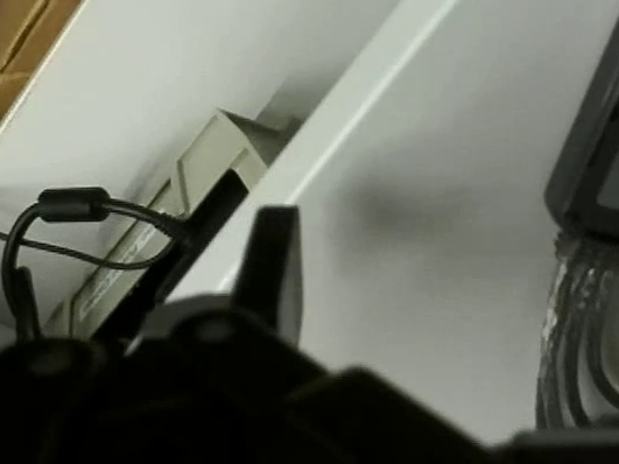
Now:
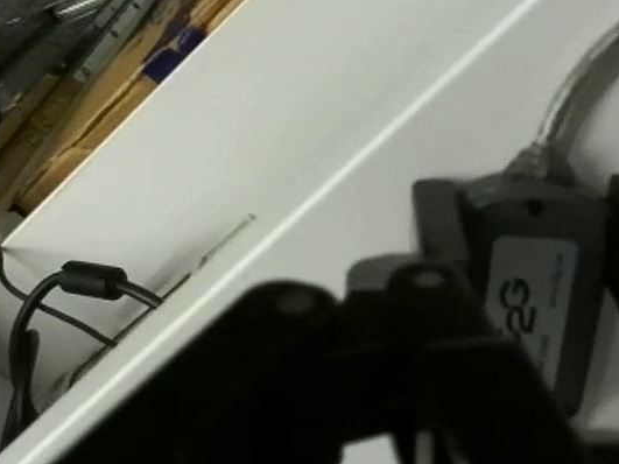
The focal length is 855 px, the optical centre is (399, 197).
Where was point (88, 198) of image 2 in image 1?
[42, 123]
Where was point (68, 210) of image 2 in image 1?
[23, 139]
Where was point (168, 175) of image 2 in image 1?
[121, 84]
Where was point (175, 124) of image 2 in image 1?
[118, 28]
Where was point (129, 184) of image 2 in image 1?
[83, 101]
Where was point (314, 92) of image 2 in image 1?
out of view
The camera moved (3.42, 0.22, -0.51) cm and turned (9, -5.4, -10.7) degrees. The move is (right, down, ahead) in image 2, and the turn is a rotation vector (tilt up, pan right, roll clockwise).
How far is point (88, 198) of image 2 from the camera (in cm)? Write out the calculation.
In image 1: (42, 123)
Lens distortion: small
Without the rotation = (42, 123) rotated by (-9, 5.4, 10.7) degrees = (142, 202)
Disparity in x = 142 - 88 = 54 px
Pixels from centre = 142 - 399 = -257 px
Depth = (focal length · move right - pixels from centre · move ahead) / disparity = (855 · 3.42 - (-257) · (-0.51)) / 54 = (2924.1 - 131.07) / 54 = 2793.03 / 54 = 51.7 cm
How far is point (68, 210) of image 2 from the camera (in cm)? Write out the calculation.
In image 1: (23, 139)
Lens distortion: small
Without the rotation = (23, 139) rotated by (-9, 5.4, 10.7) degrees = (121, 214)
Disparity in x = 121 - 68 = 53 px
Pixels from centre = 121 - 399 = -278 px
Depth = (focal length · move right - pixels from centre · move ahead) / disparity = (855 · 3.42 - (-278) · (-0.51)) / 53 = (2924.1 - 141.78) / 53 = 2782.32 / 53 = 52.5 cm
